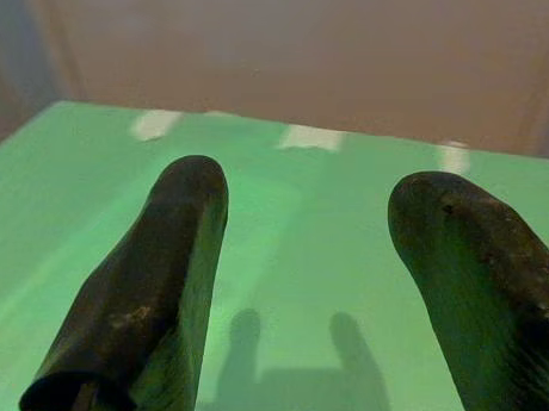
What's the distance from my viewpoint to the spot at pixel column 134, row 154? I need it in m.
about 0.355 meters
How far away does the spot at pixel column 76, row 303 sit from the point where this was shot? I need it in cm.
about 6.3 centimeters
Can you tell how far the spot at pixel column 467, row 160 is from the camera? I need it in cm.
about 33.3 centimeters
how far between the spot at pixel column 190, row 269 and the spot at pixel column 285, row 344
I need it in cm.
about 18.4 centimeters
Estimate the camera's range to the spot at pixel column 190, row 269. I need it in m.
about 0.066 meters
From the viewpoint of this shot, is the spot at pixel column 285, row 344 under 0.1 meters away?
no
